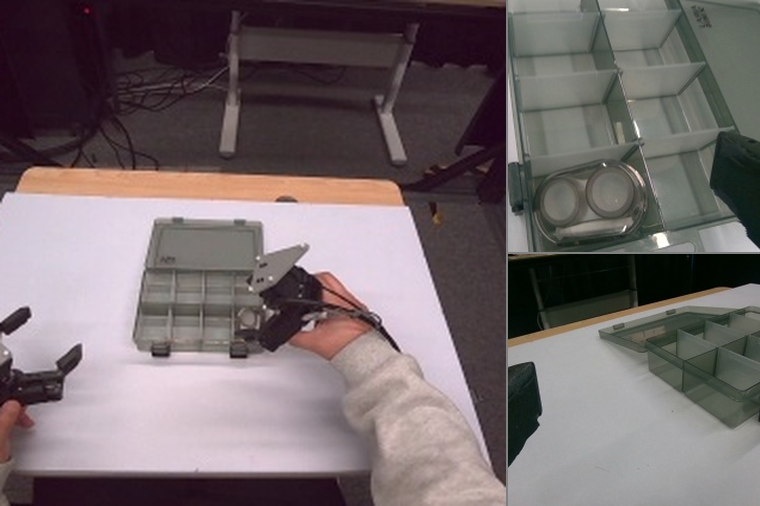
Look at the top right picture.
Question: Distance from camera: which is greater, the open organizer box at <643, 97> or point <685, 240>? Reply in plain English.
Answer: When the open organizer box at <643, 97> and point <685, 240> are compared by camera distance, the farther is the open organizer box at <643, 97>.

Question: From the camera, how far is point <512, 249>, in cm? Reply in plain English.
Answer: The z-distance from the camera to point <512, 249> is 14.0cm.

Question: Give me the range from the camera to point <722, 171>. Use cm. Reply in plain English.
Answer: In camera coordinates, point <722, 171> has a depth of 9.9cm.

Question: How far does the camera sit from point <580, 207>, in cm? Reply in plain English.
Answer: In this image, the depth of point <580, 207> is roughly 13.4cm.

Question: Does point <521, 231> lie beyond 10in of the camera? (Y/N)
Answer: N

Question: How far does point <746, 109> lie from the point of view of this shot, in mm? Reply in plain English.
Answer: Relative to the camera, point <746, 109> sits at a depth of 232mm.

